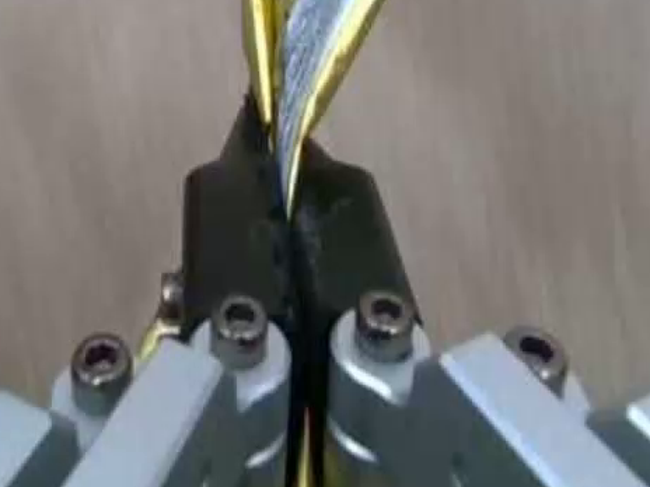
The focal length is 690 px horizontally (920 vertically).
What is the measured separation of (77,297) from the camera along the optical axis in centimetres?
27.5

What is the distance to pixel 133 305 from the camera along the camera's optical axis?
281 millimetres

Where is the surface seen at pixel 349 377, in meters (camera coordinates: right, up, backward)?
(0.003, -0.013, -0.095)

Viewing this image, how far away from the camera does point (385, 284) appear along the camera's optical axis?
108mm

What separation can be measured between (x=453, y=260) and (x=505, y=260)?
28 millimetres

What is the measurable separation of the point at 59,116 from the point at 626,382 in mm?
284

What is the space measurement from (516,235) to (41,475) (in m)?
0.326

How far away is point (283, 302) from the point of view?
0.104m

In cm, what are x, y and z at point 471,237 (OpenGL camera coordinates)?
(7.2, 0.3, -36.6)

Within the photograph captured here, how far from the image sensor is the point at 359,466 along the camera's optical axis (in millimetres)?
99

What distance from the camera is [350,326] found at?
0.331 ft

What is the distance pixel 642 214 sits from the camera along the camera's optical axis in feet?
1.361

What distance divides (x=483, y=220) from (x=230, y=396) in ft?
0.995

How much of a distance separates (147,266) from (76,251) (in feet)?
0.105

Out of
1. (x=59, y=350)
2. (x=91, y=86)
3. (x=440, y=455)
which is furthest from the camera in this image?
(x=91, y=86)

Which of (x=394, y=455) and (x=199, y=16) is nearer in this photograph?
(x=394, y=455)

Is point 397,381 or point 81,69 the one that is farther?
point 81,69

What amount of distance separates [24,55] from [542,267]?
28.7cm

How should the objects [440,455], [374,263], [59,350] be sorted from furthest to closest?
[59,350]
[374,263]
[440,455]

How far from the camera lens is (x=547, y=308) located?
34.9 centimetres

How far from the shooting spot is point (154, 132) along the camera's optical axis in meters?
0.345

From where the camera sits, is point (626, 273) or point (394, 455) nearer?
point (394, 455)

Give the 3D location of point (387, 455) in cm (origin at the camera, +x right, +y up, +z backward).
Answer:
(0.8, -2.1, -9.8)
